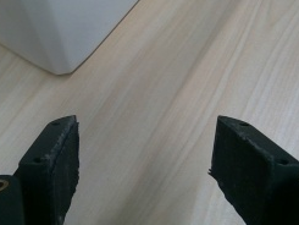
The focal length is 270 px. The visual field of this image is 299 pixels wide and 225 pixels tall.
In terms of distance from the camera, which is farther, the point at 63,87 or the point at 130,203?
the point at 63,87

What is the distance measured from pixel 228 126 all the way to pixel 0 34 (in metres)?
0.156

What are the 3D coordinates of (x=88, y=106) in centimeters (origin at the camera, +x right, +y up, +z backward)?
(-4.2, 0.4, -17.7)

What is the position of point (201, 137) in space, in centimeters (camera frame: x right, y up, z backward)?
(3.4, -1.6, -17.7)

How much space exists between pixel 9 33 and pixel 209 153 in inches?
5.80

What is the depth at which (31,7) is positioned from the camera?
122 millimetres

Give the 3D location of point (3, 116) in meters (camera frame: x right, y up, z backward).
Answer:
(-0.099, -0.003, -0.169)

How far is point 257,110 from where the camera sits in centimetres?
18.8

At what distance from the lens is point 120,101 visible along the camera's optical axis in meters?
0.181

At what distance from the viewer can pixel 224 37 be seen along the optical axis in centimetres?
21.0

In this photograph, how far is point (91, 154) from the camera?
0.541 ft

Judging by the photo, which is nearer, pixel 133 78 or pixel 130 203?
pixel 130 203

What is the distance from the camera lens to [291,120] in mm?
188

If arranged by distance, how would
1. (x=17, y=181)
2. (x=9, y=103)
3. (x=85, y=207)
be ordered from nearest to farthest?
1. (x=17, y=181)
2. (x=85, y=207)
3. (x=9, y=103)

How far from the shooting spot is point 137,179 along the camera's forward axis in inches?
6.38

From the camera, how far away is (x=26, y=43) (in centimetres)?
15.7

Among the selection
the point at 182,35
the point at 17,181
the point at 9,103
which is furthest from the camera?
the point at 182,35

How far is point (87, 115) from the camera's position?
17.5cm

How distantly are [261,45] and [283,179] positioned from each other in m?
0.160

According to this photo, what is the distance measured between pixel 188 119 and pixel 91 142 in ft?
0.218

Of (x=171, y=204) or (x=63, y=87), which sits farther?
(x=63, y=87)

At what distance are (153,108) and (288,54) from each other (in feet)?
0.369

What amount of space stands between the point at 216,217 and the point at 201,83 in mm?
88
